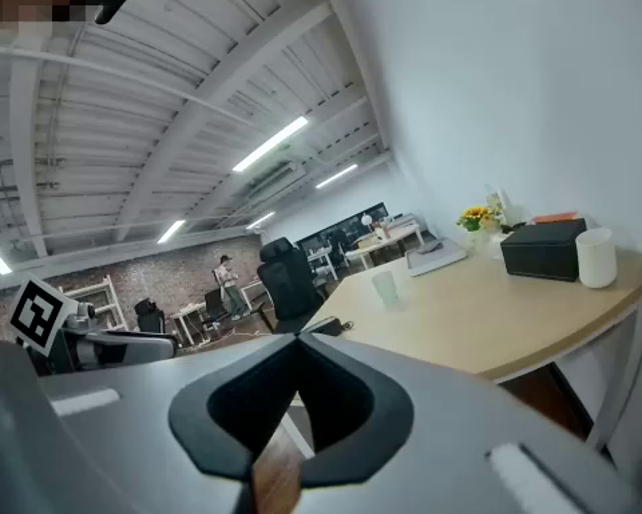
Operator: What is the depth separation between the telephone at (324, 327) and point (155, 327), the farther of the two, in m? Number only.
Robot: 1.16
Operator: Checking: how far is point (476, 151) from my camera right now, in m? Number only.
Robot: 0.83
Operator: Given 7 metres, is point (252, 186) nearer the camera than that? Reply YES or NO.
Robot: YES
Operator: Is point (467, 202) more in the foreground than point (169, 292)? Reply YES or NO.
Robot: YES
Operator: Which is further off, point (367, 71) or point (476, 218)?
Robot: point (367, 71)
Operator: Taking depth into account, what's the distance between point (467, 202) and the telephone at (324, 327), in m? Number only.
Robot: 1.52
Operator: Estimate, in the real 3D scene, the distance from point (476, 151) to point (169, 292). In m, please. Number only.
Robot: 5.83
